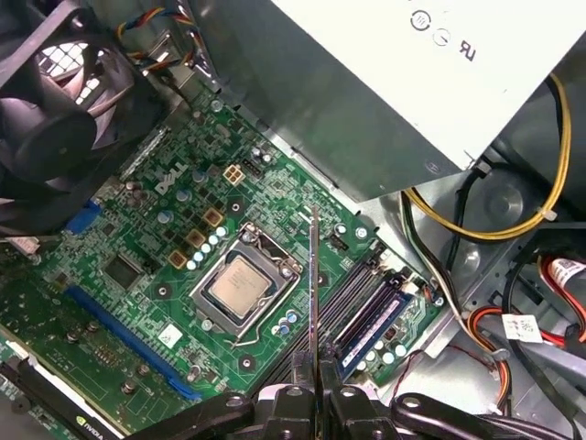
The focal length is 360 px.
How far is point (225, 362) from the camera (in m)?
0.247
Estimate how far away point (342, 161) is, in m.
0.200
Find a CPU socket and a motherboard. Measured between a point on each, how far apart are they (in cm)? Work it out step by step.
CPU socket: at (255, 274), depth ≈ 24.2 cm
Motherboard: at (166, 302), depth ≈ 24.6 cm
Difference in the image plane ≈ 6.4 cm
Depth difference = 24.6 − 24.2 = 0.4 cm
Distance = √(difference in the image plane² + depth difference²) = √(6.4² + 0.4²) = 6.4 cm
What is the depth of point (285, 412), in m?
0.094
